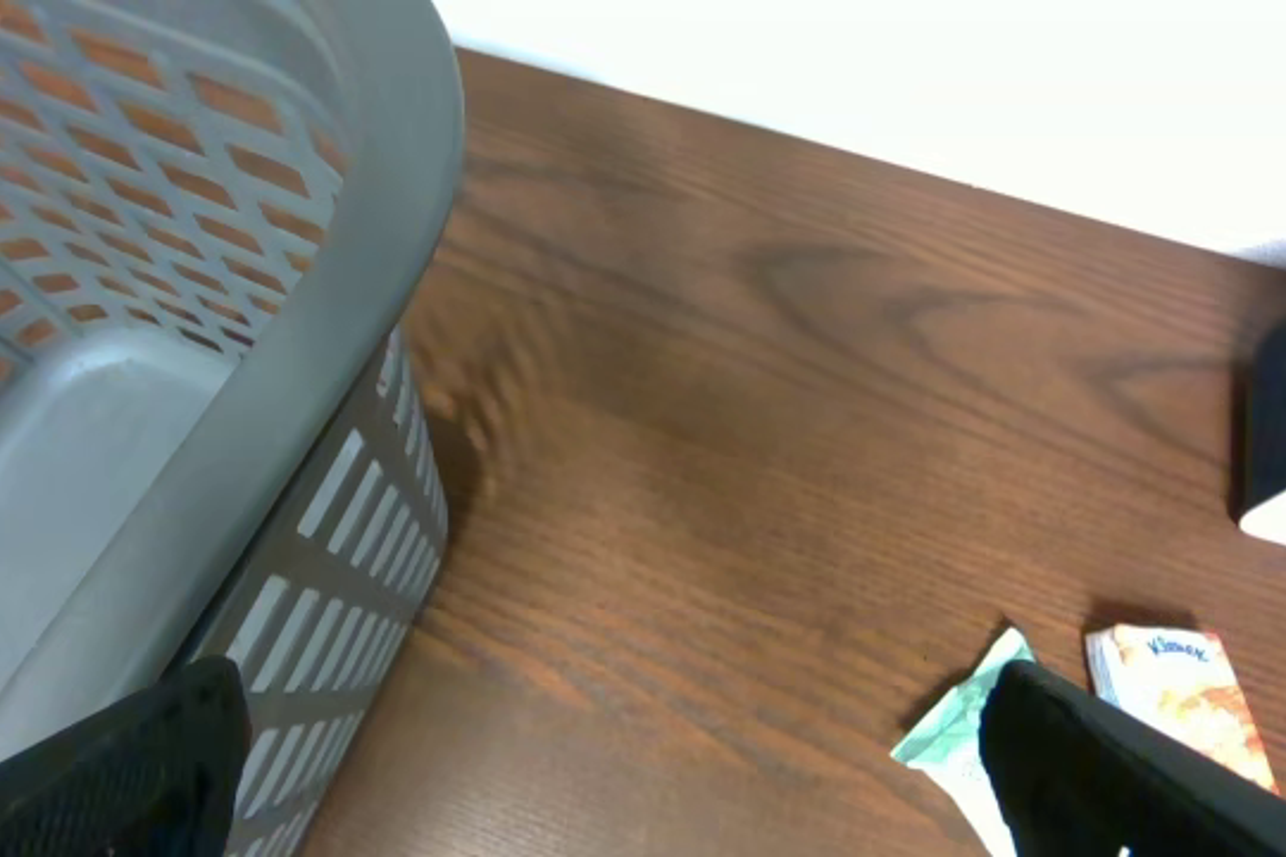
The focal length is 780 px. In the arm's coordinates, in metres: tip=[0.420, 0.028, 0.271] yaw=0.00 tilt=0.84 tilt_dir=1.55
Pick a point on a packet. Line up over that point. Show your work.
Packet: pixel (934, 751)
Going straight down, the gripper lands at: (586, 731)
Offset right in the image ≈ 0.160 m
Offset up in the image ≈ -0.007 m
Image right, in the arm's axes = (cos(yaw), sin(yaw)) = (cos(0.00), sin(0.00)) = (1.000, 0.000)
Image up, in the arm's axes = (-sin(yaw), cos(yaw)) = (0.000, 1.000)
Move = offset right · image right + offset up · image up = 0.160 · (1.000, 0.000) + (-0.007) · (0.000, 1.000) = (0.160, -0.007) m
New position = tip + move = (0.420, 0.028) + (0.160, -0.007) = (0.580, 0.021) m
Distance to move = √(0.160² + (-0.007)²) = 0.160 m
Lined up before the move (within 0.02 m)? 0.160 ≥ 0.02, so no
